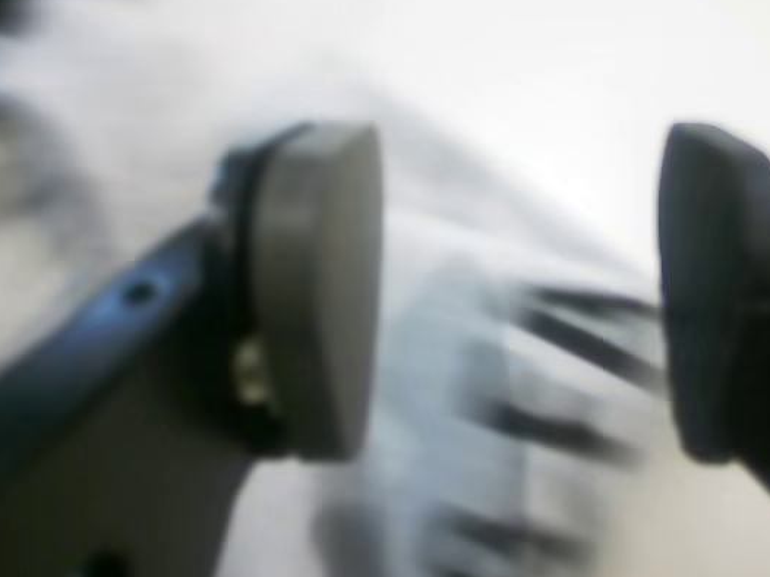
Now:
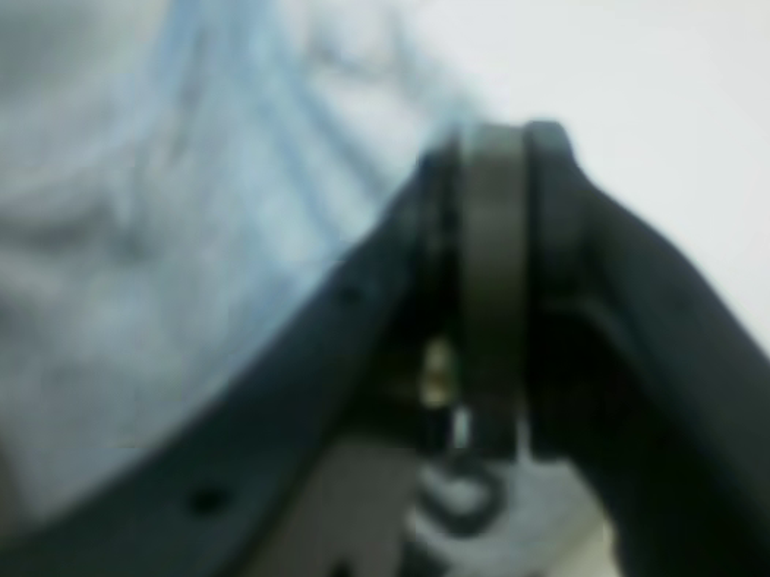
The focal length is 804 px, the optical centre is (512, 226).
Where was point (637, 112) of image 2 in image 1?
[631, 71]
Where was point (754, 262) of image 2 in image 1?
hidden
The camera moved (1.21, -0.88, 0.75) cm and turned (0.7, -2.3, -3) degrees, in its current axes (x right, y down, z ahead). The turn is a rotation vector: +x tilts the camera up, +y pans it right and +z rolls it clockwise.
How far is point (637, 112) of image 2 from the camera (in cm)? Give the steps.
Match in image 1: (631, 71)
Lens distortion: small
With the camera's turn undone = (631, 71) rotated by (-0.7, 2.3, 3) degrees = (672, 87)
Disparity in x = 672 − 637 = 35 px
Pixels from centre = 672 − 512 = 160 px
Depth = (focal length × move right − pixels from centre × move ahead) ÷ disparity = (804 × 1.21 − 160 × 0.75) ÷ 35 = (972.84 − 120) ÷ 35 = 852.84 ÷ 35 = 24.4 cm
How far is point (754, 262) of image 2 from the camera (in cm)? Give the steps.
Match in image 1: hidden, so can't triangulate
Depth ≈ 22.7 cm
